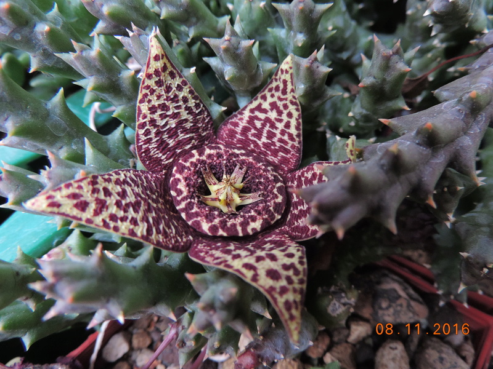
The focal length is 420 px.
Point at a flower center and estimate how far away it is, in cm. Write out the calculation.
Pixel: (226, 190)
Opposite edges: (169, 178), (285, 204)
Span in pixels = √((285 − 169)² + (204 − 178)²) = 119 px
Real span ≈ 3.1 cm
Distance from the camera = focal length × real span ÷ span in pixels = 420 × 3.1 ÷ 119 = 10.9 cm
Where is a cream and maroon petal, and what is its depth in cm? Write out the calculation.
Pixel: (121, 207)
Opposite edges: (29, 200), (193, 232)
Span in pixels = √((193 − 29)² + (232 − 200)²) = 167 px
Real span ≈ 3.4 cm
Distance from the camera = focal length × real span ÷ span in pixels = 420 × 3.4 ÷ 167 = 8.6 cm
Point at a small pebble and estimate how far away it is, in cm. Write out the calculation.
Pixel: (116, 347)
Opposite edges: (105, 360), (129, 332)
Span in pixels = √((129 − 105)² + (360 − 332)²) = 37 px
Real span ≈ 1.1 cm
Distance from the camera = focal length × real span ÷ span in pixels = 420 × 1.1 ÷ 37 = 12.5 cm
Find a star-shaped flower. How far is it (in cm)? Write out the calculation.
Pixel: (195, 194)
Opposite edges: (136, 147), (316, 231)
Span in pixels = √((316 − 136)² + (231 − 147)²) = 199 px
Real span ≈ 4.8 cm
Distance from the camera = focal length × real span ÷ span in pixels = 420 × 4.8 ÷ 199 = 10.1 cm
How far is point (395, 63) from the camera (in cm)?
10.0
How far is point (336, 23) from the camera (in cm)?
12.5
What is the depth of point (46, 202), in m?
0.075
